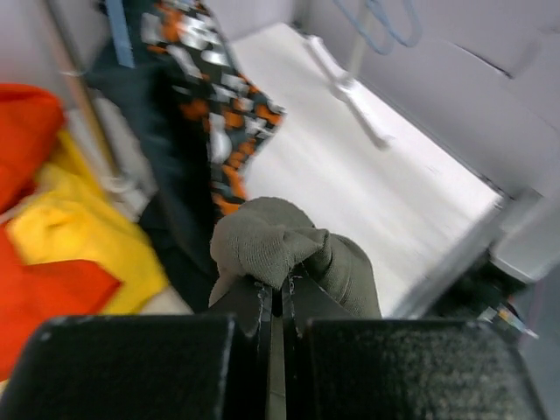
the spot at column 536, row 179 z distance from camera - 0.702 m
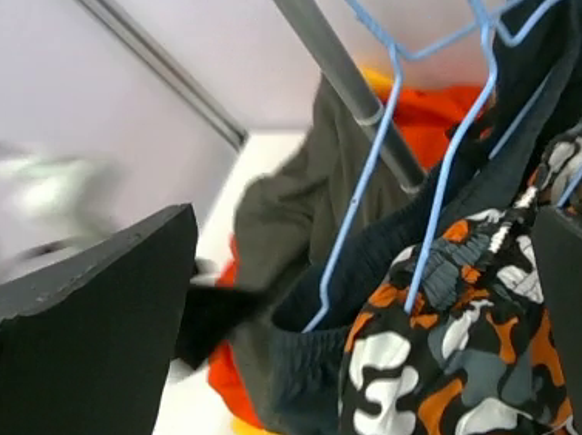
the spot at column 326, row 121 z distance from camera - 0.718 m
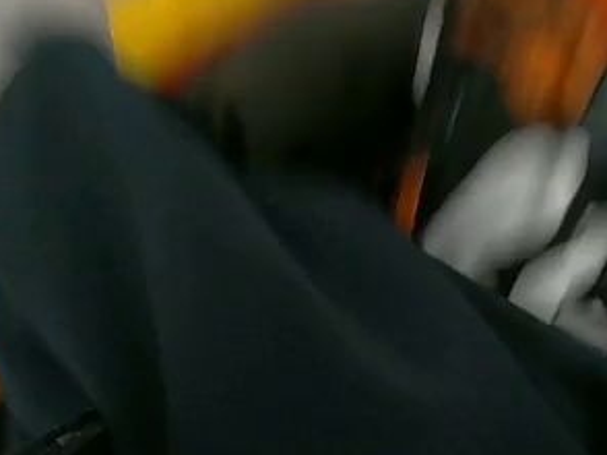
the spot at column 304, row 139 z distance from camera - 0.184 m
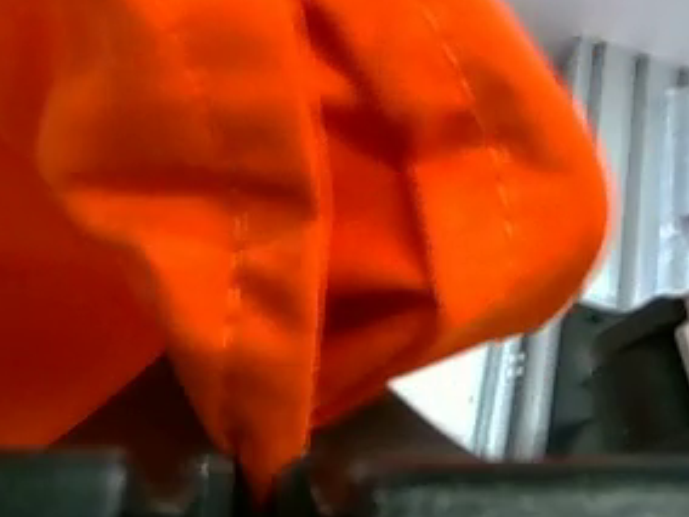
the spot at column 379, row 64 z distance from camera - 0.094 m
